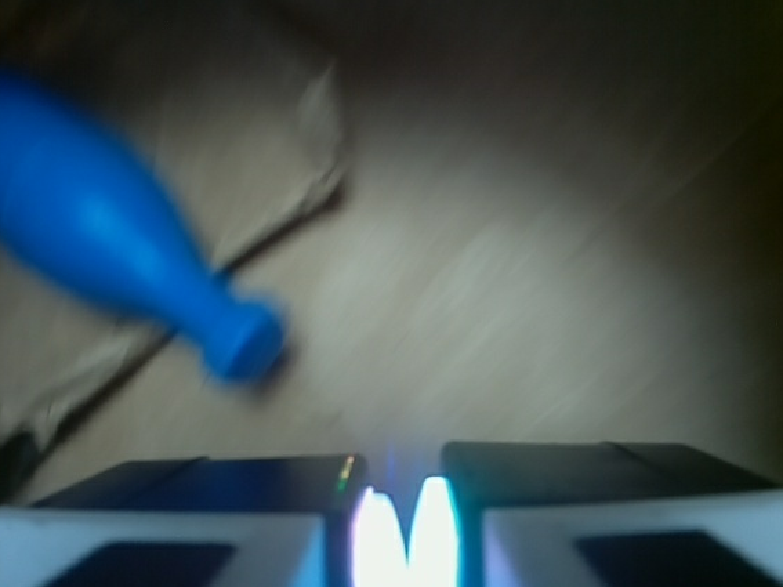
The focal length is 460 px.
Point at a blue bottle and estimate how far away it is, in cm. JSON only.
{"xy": [53, 185], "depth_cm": 8.9}
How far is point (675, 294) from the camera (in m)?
0.093
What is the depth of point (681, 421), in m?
0.092
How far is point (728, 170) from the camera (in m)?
0.082
